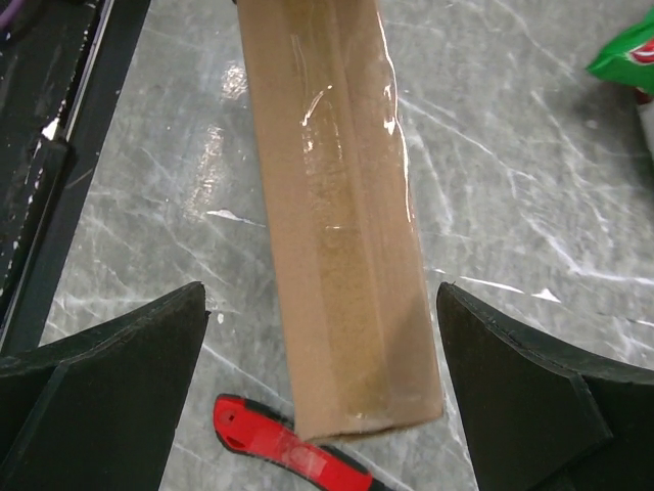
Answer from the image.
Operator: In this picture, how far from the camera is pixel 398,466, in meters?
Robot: approx. 0.343 m
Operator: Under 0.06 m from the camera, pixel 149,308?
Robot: no
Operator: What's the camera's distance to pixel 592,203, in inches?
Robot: approx. 15.2 in
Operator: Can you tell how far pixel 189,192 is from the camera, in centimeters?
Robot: approx. 34.4 cm
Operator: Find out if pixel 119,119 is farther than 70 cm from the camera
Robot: no
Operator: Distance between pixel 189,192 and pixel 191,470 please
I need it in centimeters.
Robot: approx. 22.8 cm
